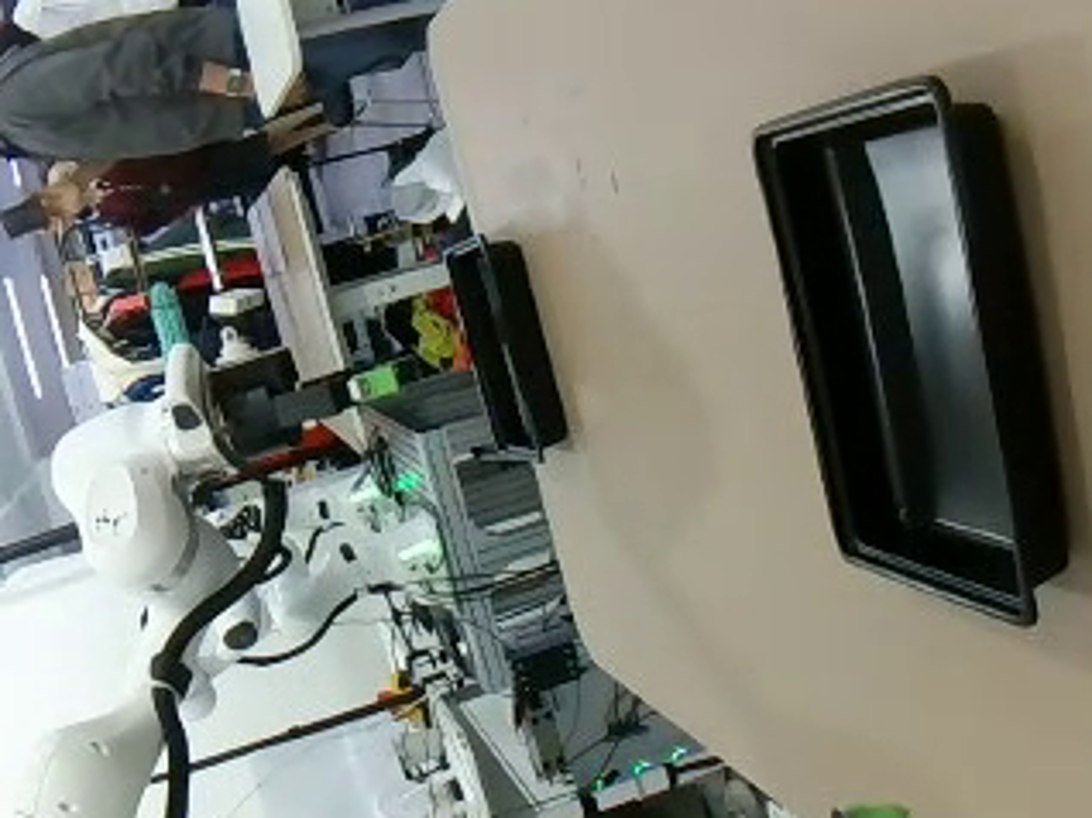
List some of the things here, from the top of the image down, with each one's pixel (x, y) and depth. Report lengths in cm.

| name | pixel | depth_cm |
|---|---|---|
| black plastic tray | [908, 283] | 46.7 |
| black plastic tray | [506, 345] | 96.1 |

